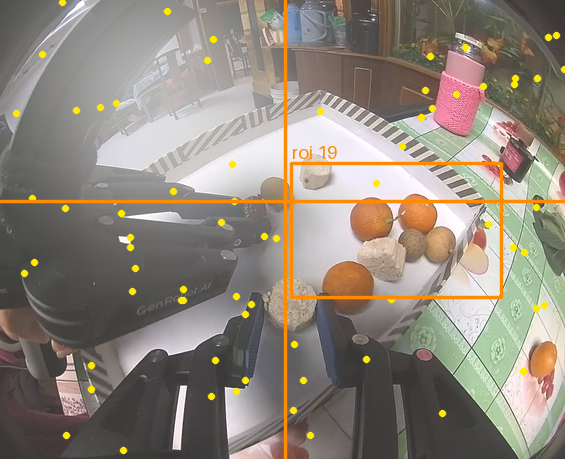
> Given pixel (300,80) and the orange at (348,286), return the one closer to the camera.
the orange at (348,286)
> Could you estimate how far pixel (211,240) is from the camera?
9.7 cm
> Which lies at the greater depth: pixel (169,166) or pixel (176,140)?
pixel (176,140)
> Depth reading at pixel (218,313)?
13.3 cm
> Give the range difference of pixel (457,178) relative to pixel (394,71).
-67.5 cm
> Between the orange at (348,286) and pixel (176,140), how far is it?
240.2 cm
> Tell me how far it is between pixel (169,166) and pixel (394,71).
129.7 cm
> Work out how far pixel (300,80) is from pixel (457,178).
155.4 cm
